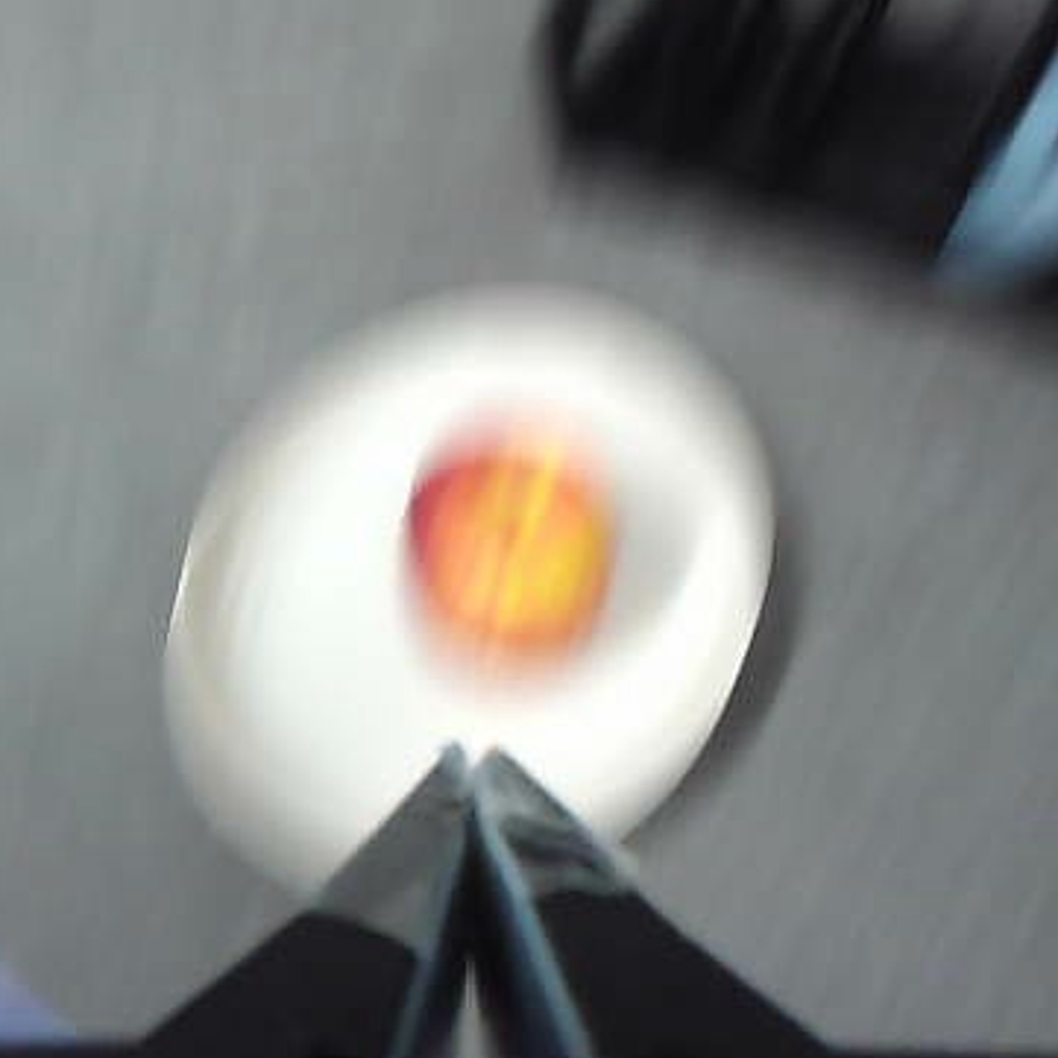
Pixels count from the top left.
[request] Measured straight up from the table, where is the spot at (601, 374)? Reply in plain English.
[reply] The spot at (601, 374) is 1.6 cm above the table.
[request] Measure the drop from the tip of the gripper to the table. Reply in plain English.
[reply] The fingertips are 27.5 cm off the table.
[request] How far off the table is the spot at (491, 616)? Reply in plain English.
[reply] The spot at (491, 616) is 5.5 cm above the table.
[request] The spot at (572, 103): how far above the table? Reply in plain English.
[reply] Relative to the table, the height of the spot at (572, 103) is 4.4 cm.
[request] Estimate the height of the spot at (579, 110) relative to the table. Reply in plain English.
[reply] Measured up from the table, the spot at (579, 110) is at 3.9 cm.
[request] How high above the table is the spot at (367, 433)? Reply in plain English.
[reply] Measured up from the table, the spot at (367, 433) is at 0.0 cm.
